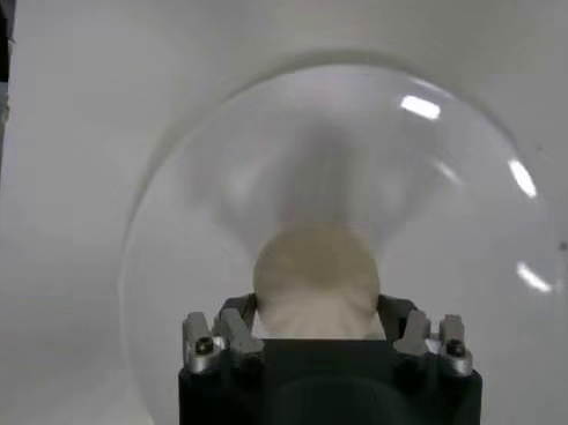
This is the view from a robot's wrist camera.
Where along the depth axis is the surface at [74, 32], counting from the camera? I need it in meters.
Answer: About 0.269 meters
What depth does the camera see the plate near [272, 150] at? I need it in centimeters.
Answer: About 26.9 centimeters
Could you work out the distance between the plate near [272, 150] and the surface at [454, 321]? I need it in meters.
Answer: About 0.162 meters
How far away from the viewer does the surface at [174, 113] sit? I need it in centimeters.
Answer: About 27.4 centimeters
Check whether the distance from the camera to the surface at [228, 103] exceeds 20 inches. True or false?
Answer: False
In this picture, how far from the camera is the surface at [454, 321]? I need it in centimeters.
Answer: About 16.7 centimeters
